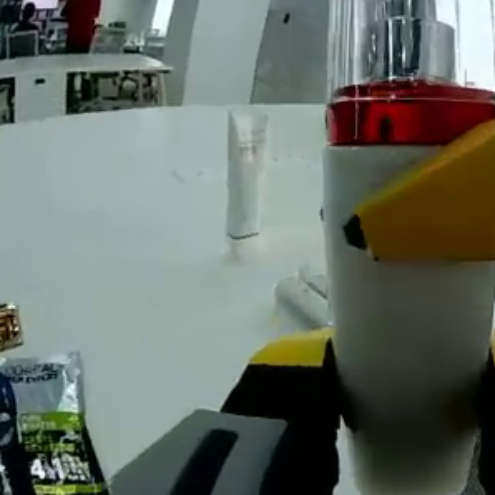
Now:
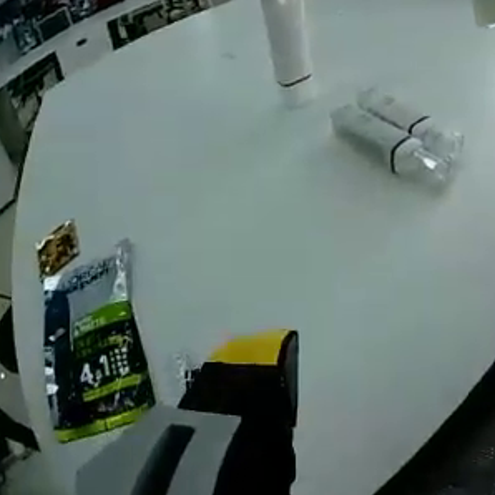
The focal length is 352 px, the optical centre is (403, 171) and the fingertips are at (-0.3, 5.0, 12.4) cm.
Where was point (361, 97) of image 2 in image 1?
[304, 269]
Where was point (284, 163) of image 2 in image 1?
[230, 319]
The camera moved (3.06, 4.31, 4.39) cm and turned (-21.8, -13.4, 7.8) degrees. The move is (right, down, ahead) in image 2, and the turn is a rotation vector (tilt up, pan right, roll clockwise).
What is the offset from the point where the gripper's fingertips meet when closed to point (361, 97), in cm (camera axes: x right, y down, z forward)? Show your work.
In image 1: (304, 269)
Lens distortion: too large to triangulate
Depth by eye ≈ 35.6 cm
Right of the camera ≈ -4.4 cm
Down from the camera ≈ -7.7 cm
From the fingertips = (right, down, depth) - fingertips = (-4.4, -7.7, 35.6) - (-0.3, 5.0, 12.4) = (-4.1, -12.7, 23.2) cm
Between the fingers? no
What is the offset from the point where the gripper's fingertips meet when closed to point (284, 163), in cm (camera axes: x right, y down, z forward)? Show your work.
In image 1: (230, 319)
Lens distortion: too large to triangulate
Depth by eye ≈ 31.6 cm
Right of the camera ≈ -11.1 cm
Down from the camera ≈ -0.8 cm
From the fingertips = (right, down, depth) - fingertips = (-11.1, -0.8, 31.6) - (-0.3, 5.0, 12.4) = (-10.8, -5.8, 19.2) cm
Between the fingers? no
